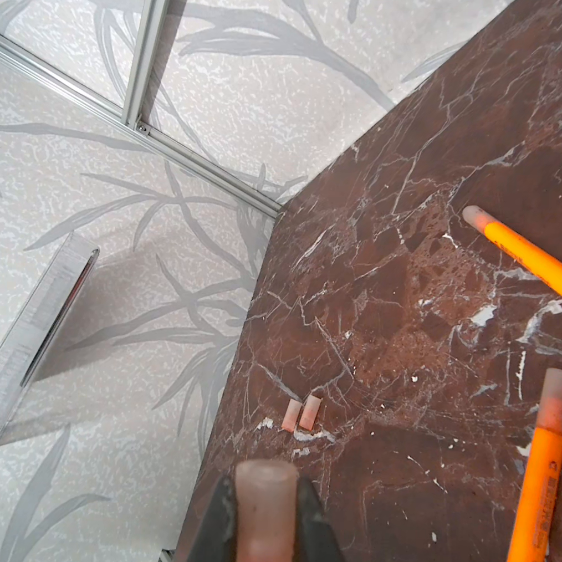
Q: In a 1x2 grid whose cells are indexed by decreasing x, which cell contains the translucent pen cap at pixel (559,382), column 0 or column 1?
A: column 0
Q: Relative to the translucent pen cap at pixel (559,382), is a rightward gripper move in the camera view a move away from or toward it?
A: toward
